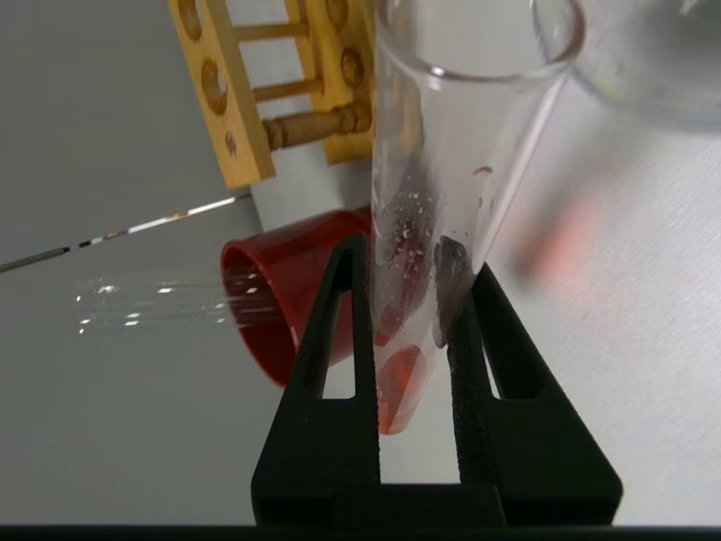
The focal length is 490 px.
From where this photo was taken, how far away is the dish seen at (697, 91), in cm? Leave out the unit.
13.4
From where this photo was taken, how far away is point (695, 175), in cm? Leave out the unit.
15.0
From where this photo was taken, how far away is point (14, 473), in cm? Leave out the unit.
34.5
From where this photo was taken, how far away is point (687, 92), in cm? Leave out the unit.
13.6
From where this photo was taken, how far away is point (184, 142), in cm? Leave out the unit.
39.8
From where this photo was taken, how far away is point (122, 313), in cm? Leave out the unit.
38.0
